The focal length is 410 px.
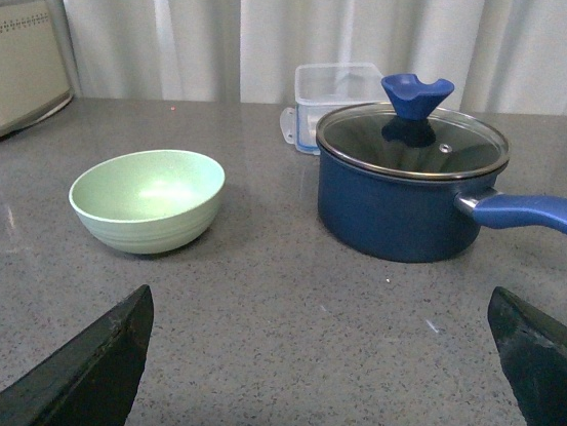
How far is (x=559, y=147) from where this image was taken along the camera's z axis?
22.96 inches

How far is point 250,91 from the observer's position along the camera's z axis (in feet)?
2.38

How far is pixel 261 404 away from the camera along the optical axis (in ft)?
0.80

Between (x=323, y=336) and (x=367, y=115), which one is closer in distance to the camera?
(x=323, y=336)

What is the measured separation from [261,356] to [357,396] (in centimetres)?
6.5

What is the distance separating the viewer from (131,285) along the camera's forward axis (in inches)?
12.87

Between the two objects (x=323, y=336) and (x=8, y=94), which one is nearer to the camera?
(x=323, y=336)

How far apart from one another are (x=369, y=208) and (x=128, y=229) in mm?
191

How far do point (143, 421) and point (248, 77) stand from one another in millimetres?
596

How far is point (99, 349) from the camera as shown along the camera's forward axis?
7.6 cm

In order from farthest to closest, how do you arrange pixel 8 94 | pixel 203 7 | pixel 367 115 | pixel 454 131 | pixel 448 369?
pixel 203 7 > pixel 8 94 > pixel 367 115 > pixel 454 131 > pixel 448 369

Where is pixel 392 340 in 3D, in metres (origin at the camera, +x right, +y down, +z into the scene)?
(0.075, 0.088, 0.284)

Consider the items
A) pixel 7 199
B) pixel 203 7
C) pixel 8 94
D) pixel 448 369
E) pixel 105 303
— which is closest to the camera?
pixel 448 369

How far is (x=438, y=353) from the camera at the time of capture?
0.27 metres

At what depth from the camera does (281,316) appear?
0.986 feet

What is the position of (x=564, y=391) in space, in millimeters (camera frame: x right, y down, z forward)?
(53, 34, 78)

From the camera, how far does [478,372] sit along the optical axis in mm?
263

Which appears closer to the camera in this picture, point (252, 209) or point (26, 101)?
point (252, 209)

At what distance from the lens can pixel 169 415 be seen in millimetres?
236

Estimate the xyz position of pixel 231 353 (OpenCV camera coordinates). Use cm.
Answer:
(-3.5, 9.3, 27.3)

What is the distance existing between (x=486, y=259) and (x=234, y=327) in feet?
0.75

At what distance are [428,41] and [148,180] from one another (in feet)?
1.67

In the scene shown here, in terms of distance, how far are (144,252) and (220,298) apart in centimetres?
7.8
